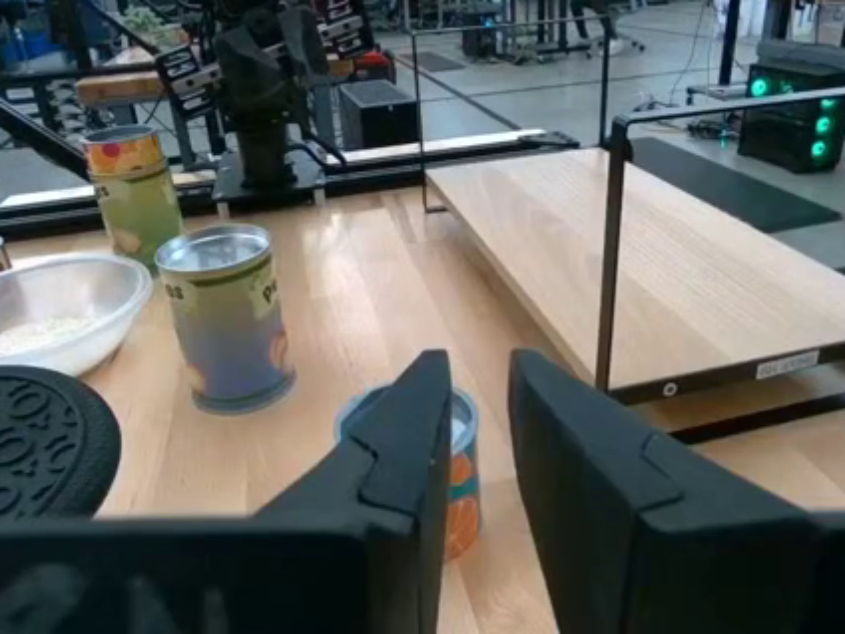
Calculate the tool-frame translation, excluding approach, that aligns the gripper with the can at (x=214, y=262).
Shift 12.7 cm left and 6.4 cm down.
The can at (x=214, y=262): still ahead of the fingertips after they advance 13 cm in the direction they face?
yes
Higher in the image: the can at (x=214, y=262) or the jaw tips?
The can at (x=214, y=262) is higher in the image.
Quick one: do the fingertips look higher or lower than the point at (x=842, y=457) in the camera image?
In the camera image, the fingertips appear higher than the point at (x=842, y=457).
